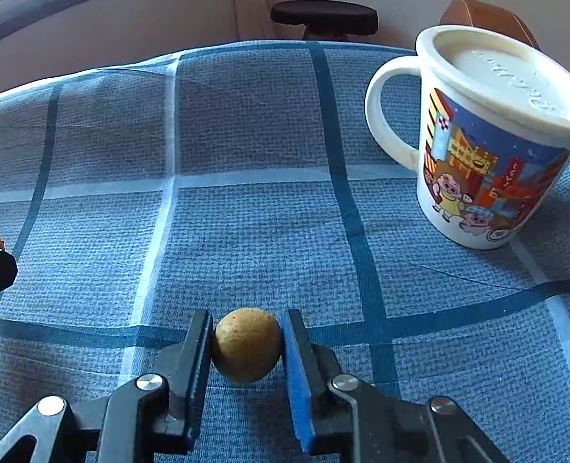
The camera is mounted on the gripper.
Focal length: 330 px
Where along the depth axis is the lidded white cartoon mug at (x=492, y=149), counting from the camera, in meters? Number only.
0.112
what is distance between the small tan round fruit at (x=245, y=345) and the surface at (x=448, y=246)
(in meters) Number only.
0.126
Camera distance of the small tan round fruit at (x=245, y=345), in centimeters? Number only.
10.2
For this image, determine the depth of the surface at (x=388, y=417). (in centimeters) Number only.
6.4
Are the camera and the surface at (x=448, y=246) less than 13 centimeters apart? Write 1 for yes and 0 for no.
0
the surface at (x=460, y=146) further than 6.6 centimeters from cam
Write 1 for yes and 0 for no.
1
